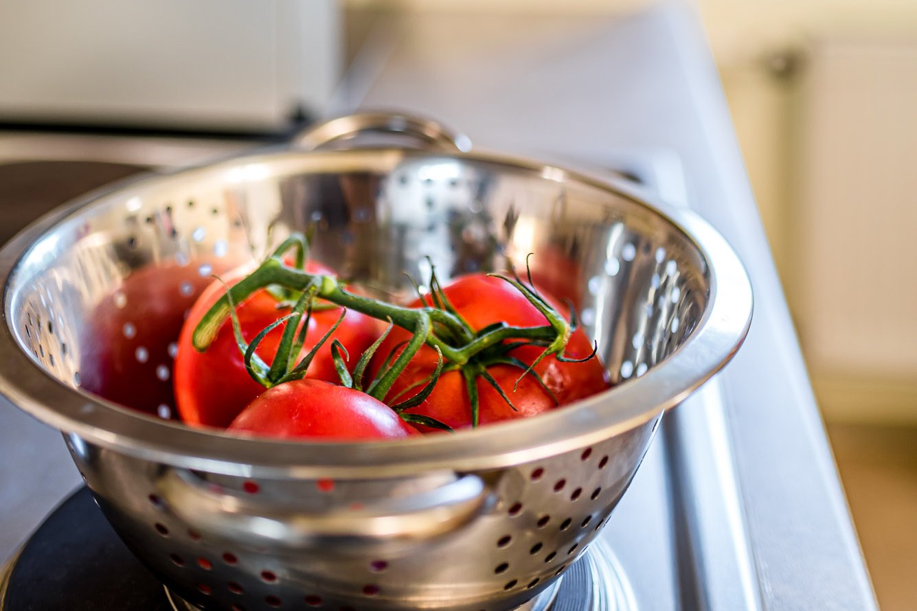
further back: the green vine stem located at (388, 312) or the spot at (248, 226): spot at (248, 226)
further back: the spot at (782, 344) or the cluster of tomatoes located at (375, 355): spot at (782, 344)
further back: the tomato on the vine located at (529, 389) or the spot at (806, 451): spot at (806, 451)
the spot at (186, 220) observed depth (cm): 54.1
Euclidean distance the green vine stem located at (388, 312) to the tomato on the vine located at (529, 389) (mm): 50
